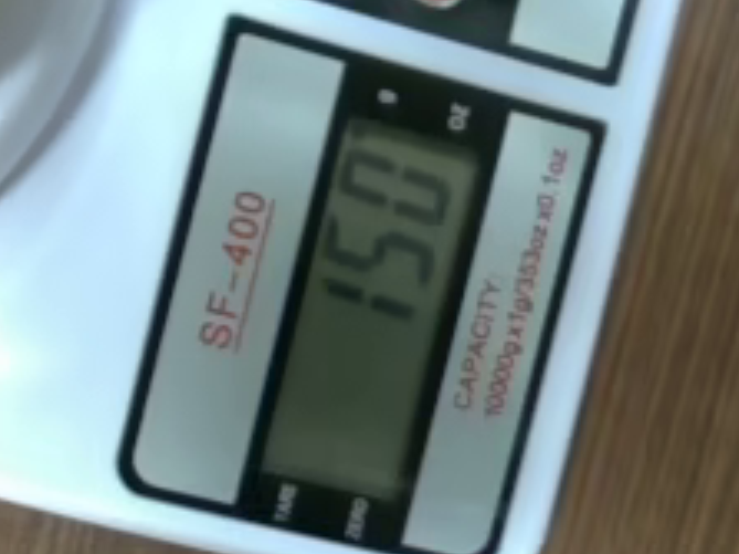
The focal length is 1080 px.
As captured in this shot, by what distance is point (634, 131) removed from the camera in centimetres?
15.7

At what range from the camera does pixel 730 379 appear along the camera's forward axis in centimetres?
16.8

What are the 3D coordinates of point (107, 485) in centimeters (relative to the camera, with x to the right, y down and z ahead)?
(-3.7, 2.9, 15.1)

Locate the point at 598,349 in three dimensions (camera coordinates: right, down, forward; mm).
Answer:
(36, 12, 169)

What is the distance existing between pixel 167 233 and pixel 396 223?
32 millimetres

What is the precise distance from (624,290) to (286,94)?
0.06 metres

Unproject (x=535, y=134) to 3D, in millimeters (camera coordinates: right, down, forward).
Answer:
(24, -20, 156)

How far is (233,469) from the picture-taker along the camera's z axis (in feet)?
0.50

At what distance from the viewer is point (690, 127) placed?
0.562 feet

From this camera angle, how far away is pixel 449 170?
0.510ft

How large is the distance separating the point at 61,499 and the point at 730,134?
0.379ft

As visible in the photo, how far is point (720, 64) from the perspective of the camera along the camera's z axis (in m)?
0.17

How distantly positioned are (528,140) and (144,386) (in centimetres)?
6.5

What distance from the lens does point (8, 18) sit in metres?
0.14

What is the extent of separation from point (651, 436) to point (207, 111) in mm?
84

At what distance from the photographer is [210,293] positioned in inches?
6.03

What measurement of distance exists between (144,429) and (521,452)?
54mm

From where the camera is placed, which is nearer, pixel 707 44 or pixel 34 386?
pixel 34 386

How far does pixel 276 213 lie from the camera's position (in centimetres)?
15.4
